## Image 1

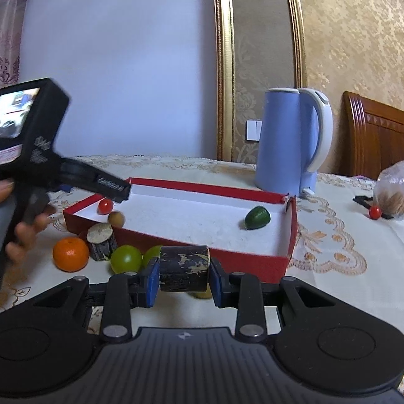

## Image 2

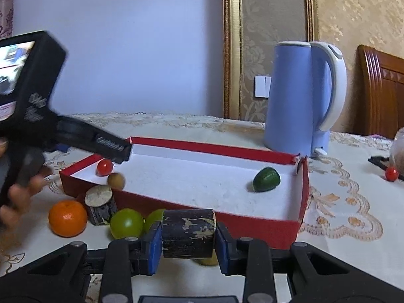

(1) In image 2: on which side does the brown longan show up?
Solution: left
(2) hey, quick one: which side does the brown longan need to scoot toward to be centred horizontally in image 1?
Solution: right
